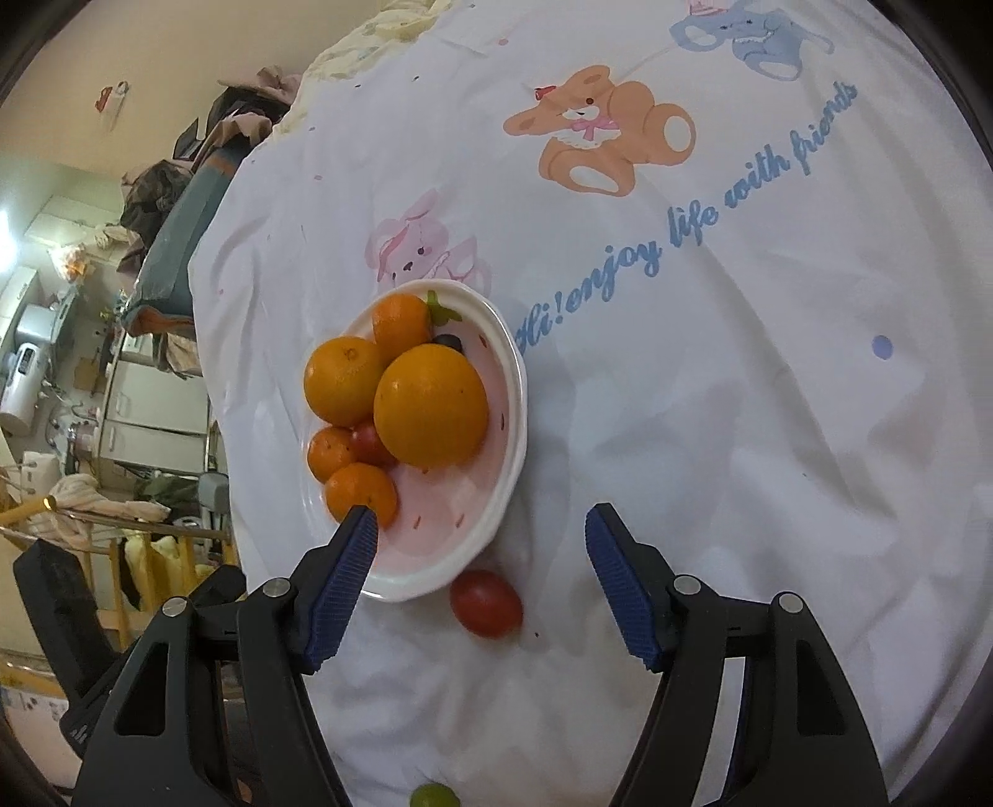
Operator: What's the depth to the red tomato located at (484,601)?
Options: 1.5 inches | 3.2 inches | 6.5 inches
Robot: 6.5 inches
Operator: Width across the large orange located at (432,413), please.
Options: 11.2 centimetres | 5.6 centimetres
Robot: 5.6 centimetres
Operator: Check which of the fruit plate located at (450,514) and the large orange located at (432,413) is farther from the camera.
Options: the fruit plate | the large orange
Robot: the fruit plate
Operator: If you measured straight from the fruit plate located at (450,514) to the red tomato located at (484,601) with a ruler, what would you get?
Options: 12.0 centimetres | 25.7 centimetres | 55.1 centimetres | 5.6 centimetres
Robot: 5.6 centimetres
